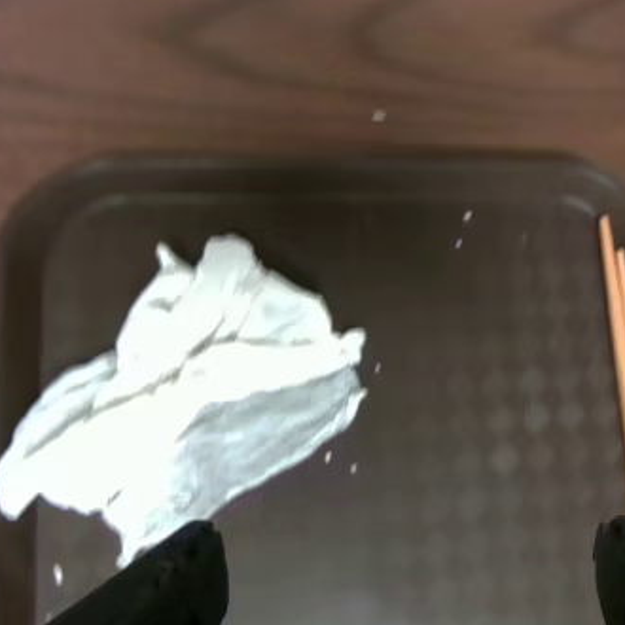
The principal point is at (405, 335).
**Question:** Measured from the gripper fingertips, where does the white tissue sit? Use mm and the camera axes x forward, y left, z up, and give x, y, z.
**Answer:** 159, 87, 1

